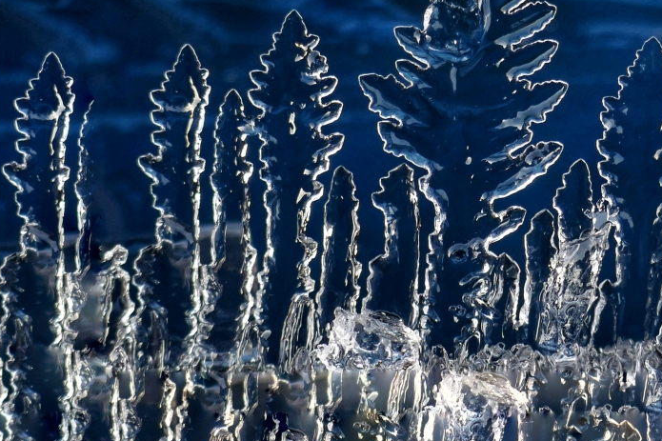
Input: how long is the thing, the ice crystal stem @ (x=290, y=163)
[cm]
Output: roughly 2.1 cm
